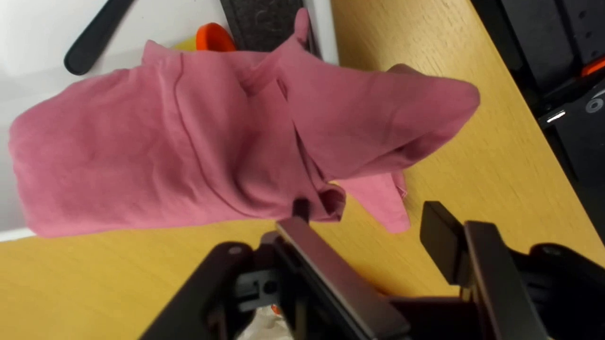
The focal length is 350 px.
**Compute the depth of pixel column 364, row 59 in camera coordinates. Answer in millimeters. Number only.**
284

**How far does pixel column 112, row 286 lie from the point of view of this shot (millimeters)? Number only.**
457

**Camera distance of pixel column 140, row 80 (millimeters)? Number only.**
197

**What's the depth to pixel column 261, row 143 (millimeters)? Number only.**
177

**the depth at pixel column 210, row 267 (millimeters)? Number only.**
104

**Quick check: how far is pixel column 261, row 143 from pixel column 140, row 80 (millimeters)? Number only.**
83

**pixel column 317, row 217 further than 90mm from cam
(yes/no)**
Yes

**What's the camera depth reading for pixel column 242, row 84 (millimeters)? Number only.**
193

